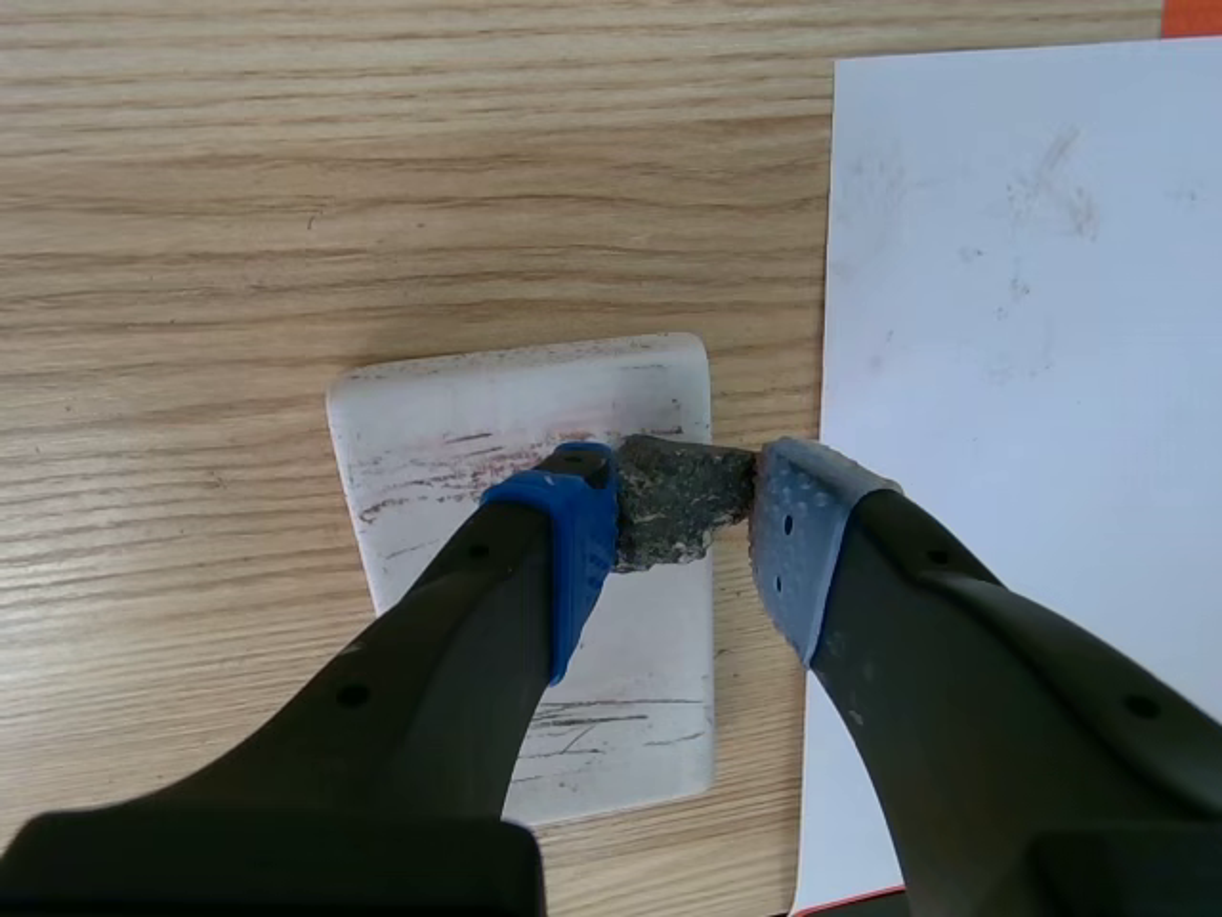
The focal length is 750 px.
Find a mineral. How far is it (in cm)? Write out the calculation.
Pixel: (669, 493)
Endpoints: (619, 503), (753, 503)
Span in the image = 753 − 619 = 134 px
Actual span ≈ 2.3 cm
Distance = focal length × actual span / span in the image = 750 × 2.3 / 134 = 12.9 cm
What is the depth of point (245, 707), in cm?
14.7
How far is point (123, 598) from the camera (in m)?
0.132
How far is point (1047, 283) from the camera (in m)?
0.134
